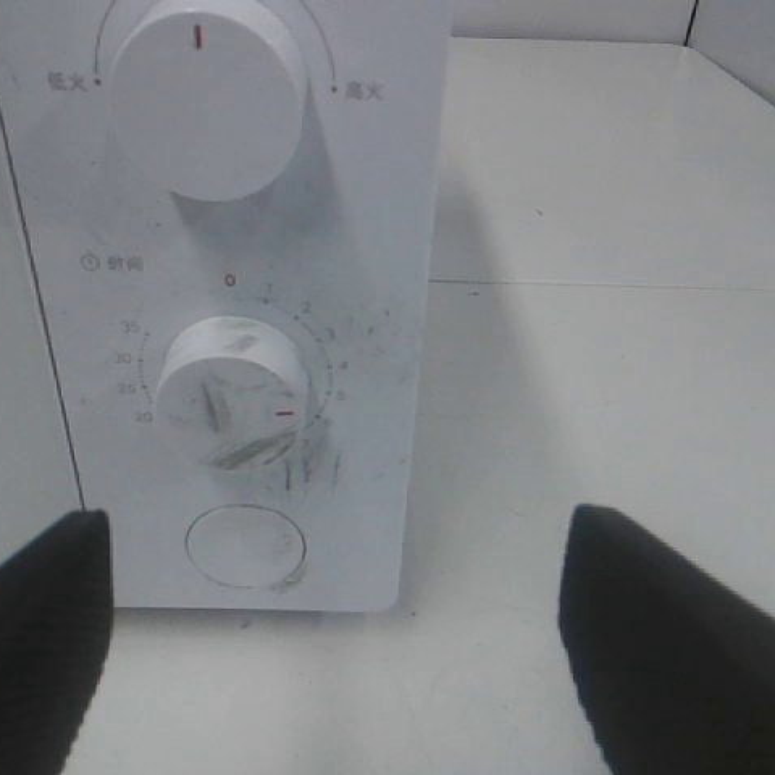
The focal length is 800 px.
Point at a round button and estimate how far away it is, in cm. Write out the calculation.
Position in the image: (244, 546)
Opposite edges: (186, 547), (304, 547)
Span in pixels = 304 - 186 = 118 px
Physical span: about 3.5 cm
Depth = focal length * physical span / span in pixels = 800 * 3.5 / 118 = 23.7 cm
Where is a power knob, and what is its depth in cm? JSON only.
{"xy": [202, 89], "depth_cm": 15.1}
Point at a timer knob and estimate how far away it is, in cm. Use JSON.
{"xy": [228, 391], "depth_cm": 18.9}
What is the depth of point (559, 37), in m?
0.956
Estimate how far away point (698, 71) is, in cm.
88.1
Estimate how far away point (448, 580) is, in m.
0.291
